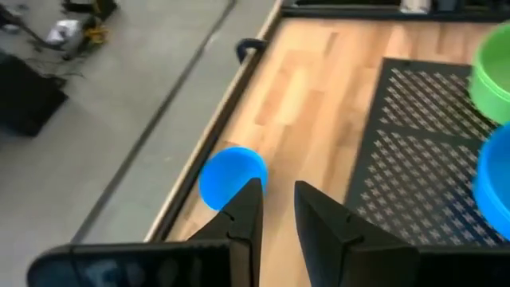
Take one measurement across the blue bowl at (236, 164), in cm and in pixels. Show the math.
Actual size ≈ 12.1 cm
Opposite edges: (198, 188), (264, 164)
Size in the image = √((264 - 198)² + (188 - 164)²) = 70 px
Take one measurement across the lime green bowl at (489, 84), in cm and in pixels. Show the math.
Actual size ≈ 8.6 cm
Opposite edges: (489, 35), (489, 117)
Size in the image = 117 - 35 = 82 px
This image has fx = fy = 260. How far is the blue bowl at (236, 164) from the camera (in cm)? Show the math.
Depth = focal length × actual size / size in the image = 260 × 12.1 / 70 = 44.9 cm
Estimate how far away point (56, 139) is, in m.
2.04
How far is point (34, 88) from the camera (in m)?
2.06
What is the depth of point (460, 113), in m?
0.28
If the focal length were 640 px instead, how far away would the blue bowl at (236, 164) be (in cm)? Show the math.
Depth = focal length × actual size / size in the image = 640 × 12.1 / 70 = 110.6 cm
